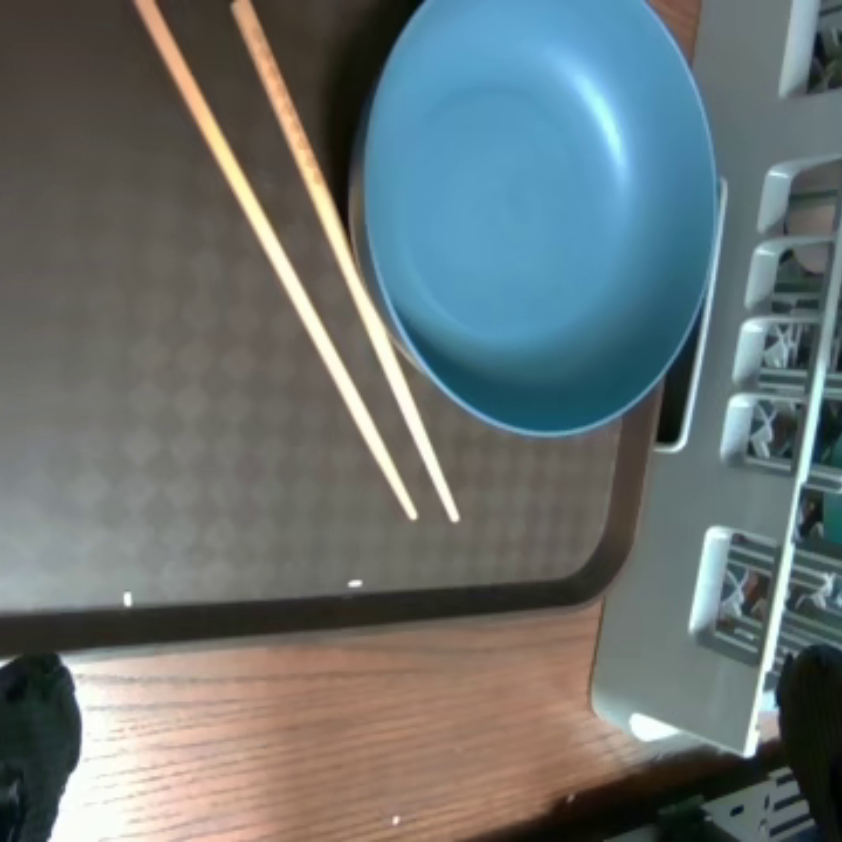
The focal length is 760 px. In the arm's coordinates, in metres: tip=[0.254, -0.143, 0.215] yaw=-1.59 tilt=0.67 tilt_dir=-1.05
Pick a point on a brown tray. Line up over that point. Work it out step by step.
Brown tray: pixel (12, 429)
Going straight down, the gripper lands at: (75, 443)
Gap right in the picture ≈ -0.020 m
Gap up in the picture ≈ 0.007 m
Picture right, in the arm's axes = (cos(yaw), sin(yaw)) = (cos(-1.59), sin(-1.59)) = (-0.019, -1.000)
Picture up, in the arm's axes = (-sin(yaw), cos(yaw)) = (1.000, -0.019)
Move = gap right * picture right + gap up * picture up = -0.020 * (-0.019, -1.000) + 0.007 * (1.000, -0.019) = (0.007, 0.020) m
Goal = tip + move = (0.254, -0.143) + (0.007, 0.020) = (0.261, -0.123) m
Distance to move = sqrt(0.007^2 + 0.020^2) = 0.021 m
Already lined up (within 0.02 m)? 0.021 >= 0.02, so no
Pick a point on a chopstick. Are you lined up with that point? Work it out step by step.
Chopstick: pixel (232, 176)
Going straight down, the gripper lands at: (75, 443)
Gap right in the picture ≈ 0.061 m
Gap up in the picture ≈ 0.102 m
Picture right, in the arm's axes = (cos(yaw), sin(yaw)) = (cos(-1.59), sin(-1.59)) = (-0.019, -1.000)
Picture up, in the arm's axes = (-sin(yaw), cos(yaw)) = (1.000, -0.019)
Move = gap right * picture right + gap up * picture up = 0.061 * (-0.019, -1.000) + 0.102 * (1.000, -0.019) = (0.101, -0.063) m
Goal = tip + move = (0.254, -0.143) + (0.101, -0.063) = (0.355, -0.206) m
Distance to move = sqrt(0.101^2 + (-0.063)^2) = 0.119 m
Lined up (within 0.02 m)? 0.119 >= 0.02, so no
